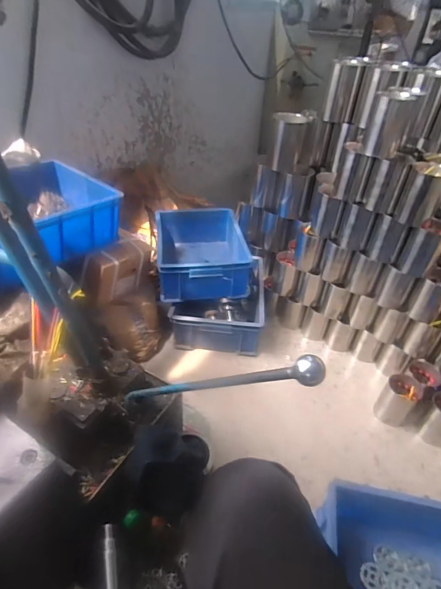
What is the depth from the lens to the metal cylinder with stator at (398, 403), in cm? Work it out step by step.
Edge pixels: (411, 377), (383, 423)
True span across the line of sight ≈ 15.1 cm
Apparent span = √((411 - 383)² + (423 - 377)²) = 54 px
Focal length ≈ 360 px
Depth = focal length · true span / apparent span = 360 · 15.1 / 54 = 100.7 cm
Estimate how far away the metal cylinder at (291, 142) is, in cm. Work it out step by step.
Edge pixels: (291, 112), (285, 172)
True span across the line of sight ≈ 20.0 cm
Apparent span = √((291 - 285)² + (172 - 112)²) = 60 px
Depth = focal length · true span / apparent span = 360 · 20.0 / 60 = 120.0 cm
